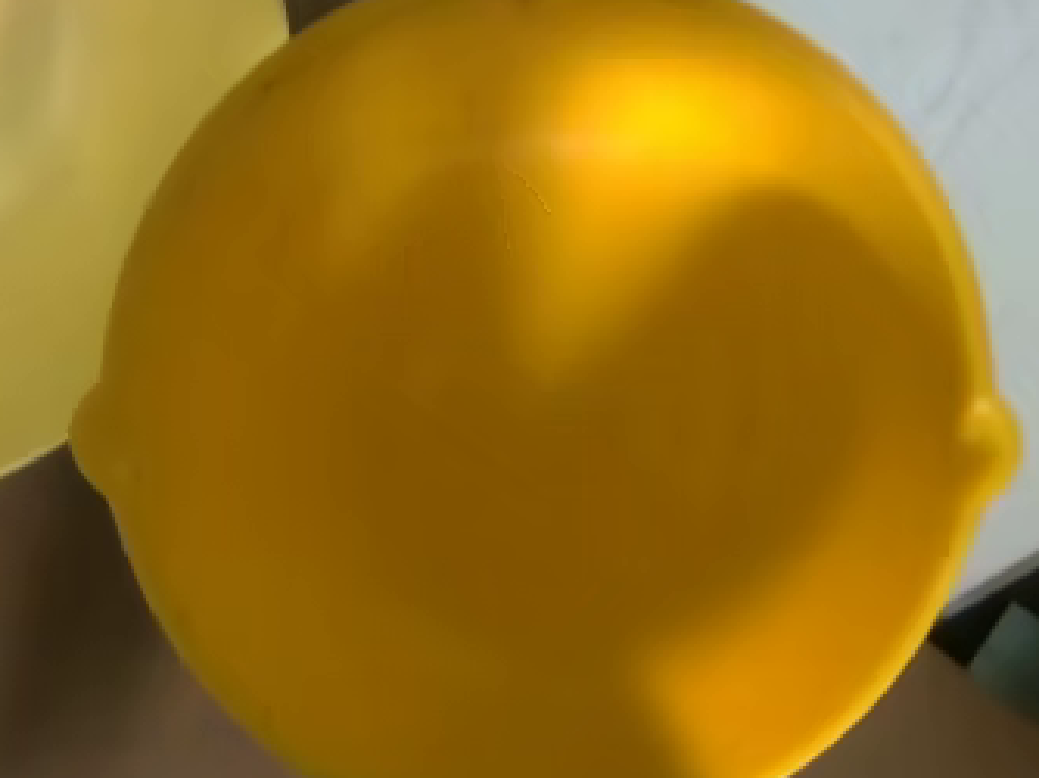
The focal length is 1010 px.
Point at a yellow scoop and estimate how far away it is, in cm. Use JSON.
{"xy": [545, 443], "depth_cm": 10.0}
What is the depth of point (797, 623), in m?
0.09
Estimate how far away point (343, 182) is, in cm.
8.9
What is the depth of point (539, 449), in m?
0.10
